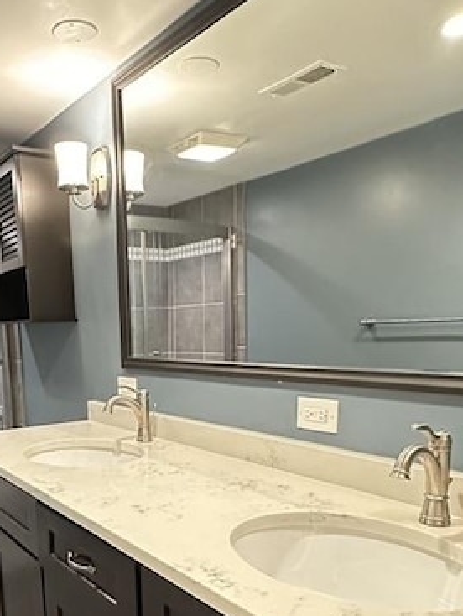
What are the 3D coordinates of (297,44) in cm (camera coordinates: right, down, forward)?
(14, -61, 161)

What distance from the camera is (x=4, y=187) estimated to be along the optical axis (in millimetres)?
2522

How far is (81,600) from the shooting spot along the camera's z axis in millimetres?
1133

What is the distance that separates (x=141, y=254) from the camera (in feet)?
6.83

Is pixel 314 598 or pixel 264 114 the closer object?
pixel 314 598

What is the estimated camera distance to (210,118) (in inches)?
73.6

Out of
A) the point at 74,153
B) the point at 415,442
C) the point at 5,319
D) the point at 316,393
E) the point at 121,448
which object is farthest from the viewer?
the point at 5,319

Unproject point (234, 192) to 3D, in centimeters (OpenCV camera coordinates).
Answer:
(-1, -31, 179)

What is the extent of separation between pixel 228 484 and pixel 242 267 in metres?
0.65

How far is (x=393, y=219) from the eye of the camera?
1.39 metres

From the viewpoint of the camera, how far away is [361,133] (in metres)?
1.48

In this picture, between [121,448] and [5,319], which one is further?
[5,319]

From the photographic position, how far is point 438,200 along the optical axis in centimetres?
131

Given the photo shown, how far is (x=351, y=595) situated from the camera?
3.51 ft

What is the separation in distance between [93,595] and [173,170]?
1.37 metres

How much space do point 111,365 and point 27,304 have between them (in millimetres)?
496

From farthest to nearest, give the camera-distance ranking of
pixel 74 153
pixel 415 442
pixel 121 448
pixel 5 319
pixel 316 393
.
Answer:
pixel 5 319 → pixel 74 153 → pixel 121 448 → pixel 316 393 → pixel 415 442

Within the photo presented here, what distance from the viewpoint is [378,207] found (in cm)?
143

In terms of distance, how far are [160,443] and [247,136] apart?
0.97m

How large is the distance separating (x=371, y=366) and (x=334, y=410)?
0.14 meters

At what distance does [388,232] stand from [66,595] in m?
1.13

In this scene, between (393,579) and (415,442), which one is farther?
(415,442)

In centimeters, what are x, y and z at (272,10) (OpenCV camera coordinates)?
(8, -68, 161)
